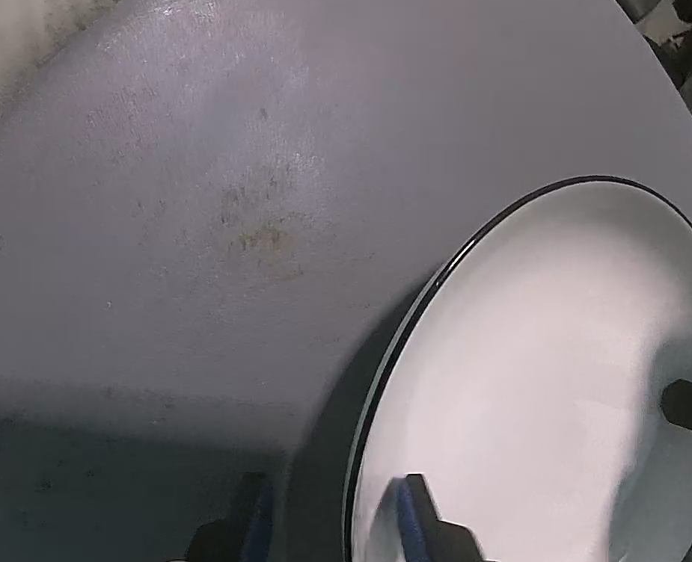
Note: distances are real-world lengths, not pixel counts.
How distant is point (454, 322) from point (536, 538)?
82 mm

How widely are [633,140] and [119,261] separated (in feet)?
0.584

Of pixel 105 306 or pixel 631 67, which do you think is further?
pixel 631 67

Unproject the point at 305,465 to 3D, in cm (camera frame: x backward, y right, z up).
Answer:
(-10.6, -1.0, -4.5)

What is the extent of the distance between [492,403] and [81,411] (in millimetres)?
104

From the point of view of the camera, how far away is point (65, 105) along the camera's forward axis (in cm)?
9.0

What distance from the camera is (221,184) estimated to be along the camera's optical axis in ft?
0.334

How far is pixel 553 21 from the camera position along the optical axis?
0.138 meters

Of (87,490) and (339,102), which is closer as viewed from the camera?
(87,490)

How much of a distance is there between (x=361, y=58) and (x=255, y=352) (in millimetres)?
82

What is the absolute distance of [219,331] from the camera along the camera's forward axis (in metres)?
0.101

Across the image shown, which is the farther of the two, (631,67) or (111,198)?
(631,67)

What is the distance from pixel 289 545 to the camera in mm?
104

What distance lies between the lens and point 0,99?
0.278 feet

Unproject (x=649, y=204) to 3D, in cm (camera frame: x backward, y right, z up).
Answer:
(-11.2, 8.8, 2.7)

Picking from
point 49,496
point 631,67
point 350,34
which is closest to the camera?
point 49,496

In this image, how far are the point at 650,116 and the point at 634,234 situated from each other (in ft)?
0.260

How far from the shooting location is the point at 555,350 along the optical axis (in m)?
0.121

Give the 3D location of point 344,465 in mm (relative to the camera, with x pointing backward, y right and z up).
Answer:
(-109, 0, -46)

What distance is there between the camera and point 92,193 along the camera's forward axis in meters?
0.092

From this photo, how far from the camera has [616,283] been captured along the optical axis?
0.125 metres

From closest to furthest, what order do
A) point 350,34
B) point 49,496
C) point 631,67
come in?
point 49,496 < point 350,34 < point 631,67

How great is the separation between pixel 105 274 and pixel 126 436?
0.124 feet
